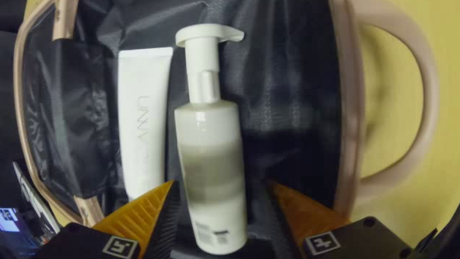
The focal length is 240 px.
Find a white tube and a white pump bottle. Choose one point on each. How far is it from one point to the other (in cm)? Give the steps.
White tube: at (149, 169), depth ≈ 18.0 cm
White pump bottle: at (207, 116), depth ≈ 12.9 cm
Difference across the image ≈ 7.2 cm
Depth difference = 18.0 - 12.9 = 5.1 cm
Total distance = √(difference across the image² + depth difference²) = √(7.2² + 5.1²) = 8.8 cm
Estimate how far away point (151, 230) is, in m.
0.084
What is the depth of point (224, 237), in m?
0.133
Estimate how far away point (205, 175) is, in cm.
13.0
